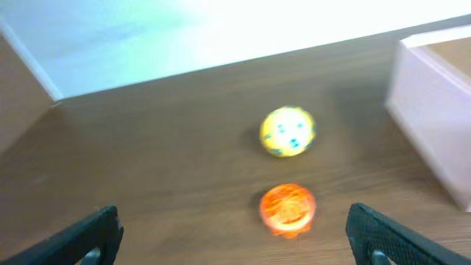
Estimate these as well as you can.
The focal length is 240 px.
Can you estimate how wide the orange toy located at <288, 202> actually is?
5.6 cm
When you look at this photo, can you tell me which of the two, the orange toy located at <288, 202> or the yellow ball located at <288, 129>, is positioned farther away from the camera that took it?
The yellow ball
